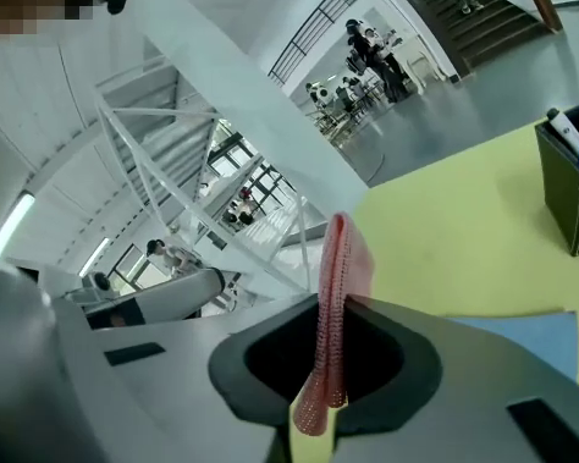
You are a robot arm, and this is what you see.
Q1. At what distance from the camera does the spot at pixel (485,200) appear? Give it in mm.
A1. 173 mm

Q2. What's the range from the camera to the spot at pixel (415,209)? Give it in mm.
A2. 296 mm

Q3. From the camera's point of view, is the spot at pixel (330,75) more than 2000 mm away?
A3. Yes

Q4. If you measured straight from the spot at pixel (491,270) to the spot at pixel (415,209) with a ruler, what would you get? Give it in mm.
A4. 187 mm

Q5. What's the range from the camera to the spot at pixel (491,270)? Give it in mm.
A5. 134 mm

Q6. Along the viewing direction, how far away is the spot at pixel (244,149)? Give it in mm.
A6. 5964 mm

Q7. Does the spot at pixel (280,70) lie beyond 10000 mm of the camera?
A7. No

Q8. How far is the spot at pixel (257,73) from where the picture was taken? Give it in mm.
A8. 770 mm

